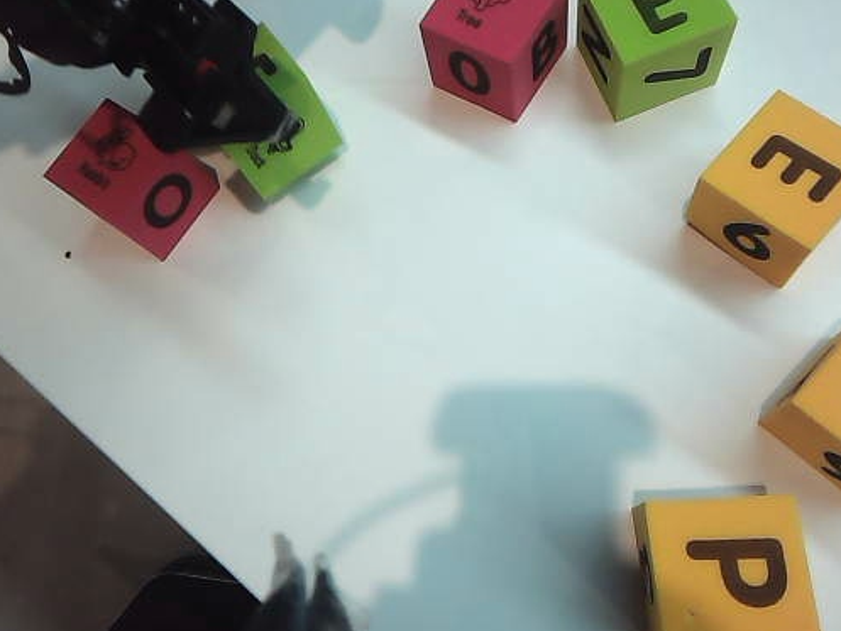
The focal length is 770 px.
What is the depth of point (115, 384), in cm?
39.0
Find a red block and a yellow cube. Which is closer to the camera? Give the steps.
Red block: at (494, 29), depth ≈ 35.0 cm
Yellow cube: at (792, 173), depth ≈ 30.2 cm
Compare the depths: 30.2 < 35.0
Answer: yellow cube
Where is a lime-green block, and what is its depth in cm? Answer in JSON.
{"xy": [657, 16], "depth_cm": 33.7}
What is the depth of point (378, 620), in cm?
33.0
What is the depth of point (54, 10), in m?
0.267
